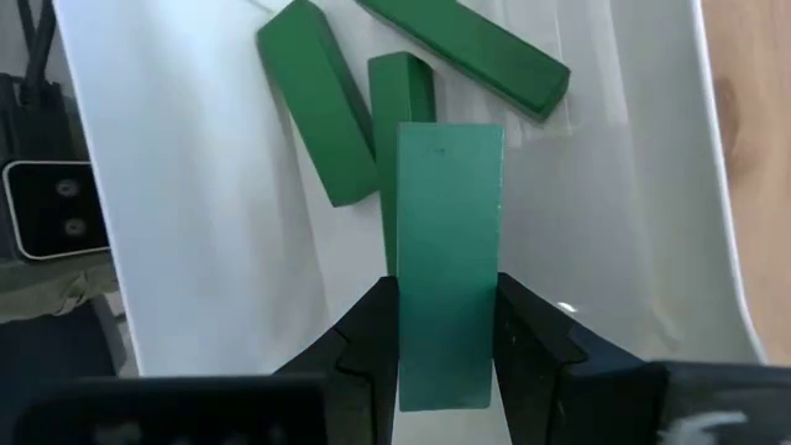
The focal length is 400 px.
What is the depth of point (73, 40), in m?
0.100
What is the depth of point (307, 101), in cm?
15.2
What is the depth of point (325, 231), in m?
0.171
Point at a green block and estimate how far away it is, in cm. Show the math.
Location: (305, 67)
Edge pixels: (293, 116), (355, 86)
Span in the image = √((355 − 293)² + (116 − 86)²) = 69 px
Actual span ≈ 2.7 cm
Depth = focal length × actual span / span in the image = 400 × 2.7 / 69 = 15.7 cm
